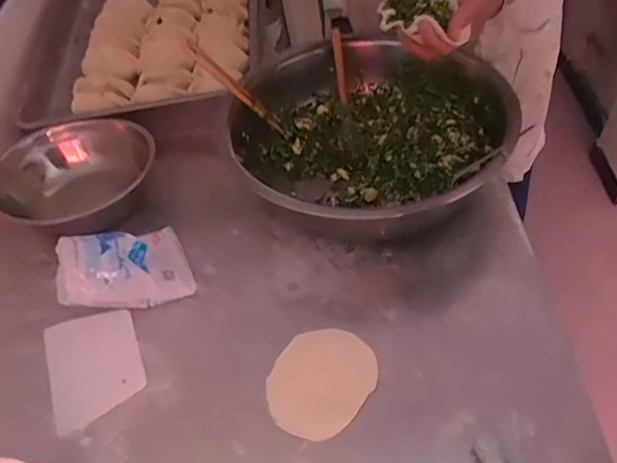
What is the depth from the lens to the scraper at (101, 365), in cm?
60.1
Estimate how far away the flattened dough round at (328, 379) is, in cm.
57.5
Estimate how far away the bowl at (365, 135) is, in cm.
71.6
